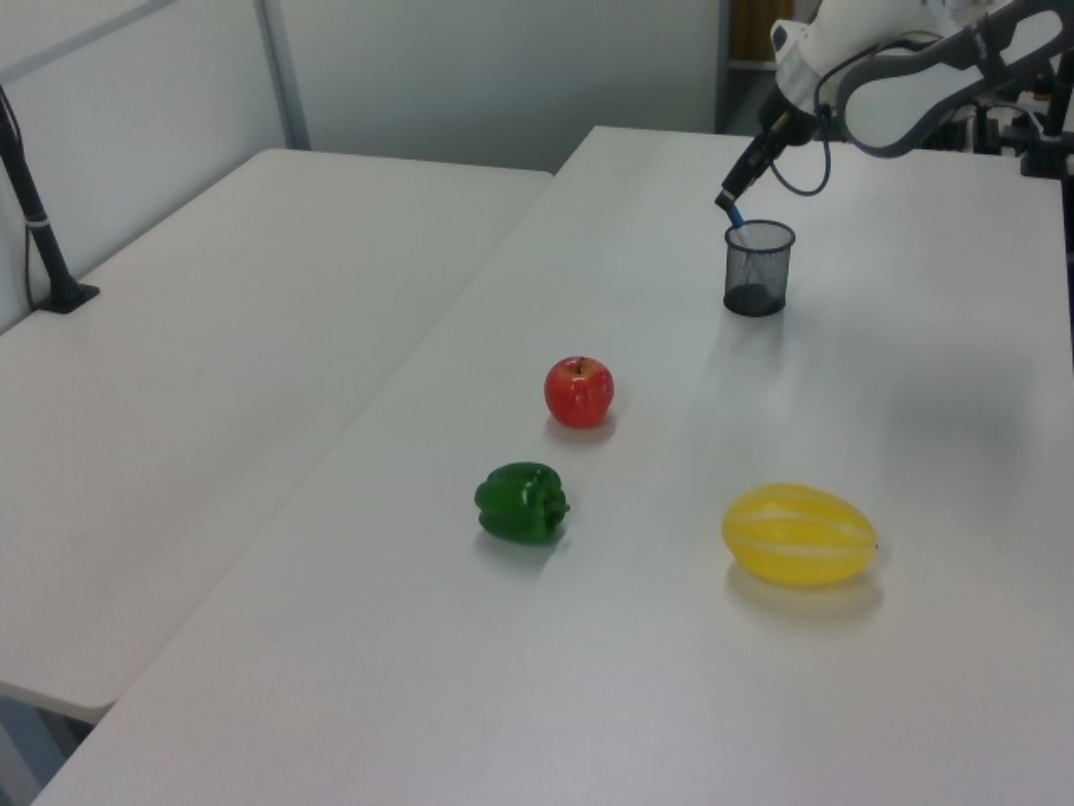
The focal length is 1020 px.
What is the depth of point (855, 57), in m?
1.079
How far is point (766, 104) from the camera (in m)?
1.186
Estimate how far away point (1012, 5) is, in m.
0.909
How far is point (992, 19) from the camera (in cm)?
92.0
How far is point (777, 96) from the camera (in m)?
1.165
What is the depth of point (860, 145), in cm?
103.5
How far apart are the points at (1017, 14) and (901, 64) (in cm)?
10.8
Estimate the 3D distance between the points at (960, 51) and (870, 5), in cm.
13.2
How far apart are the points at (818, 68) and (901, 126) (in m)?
0.150
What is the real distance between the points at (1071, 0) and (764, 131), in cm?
37.2
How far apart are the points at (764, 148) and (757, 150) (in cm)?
0.9
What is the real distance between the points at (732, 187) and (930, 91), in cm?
30.3
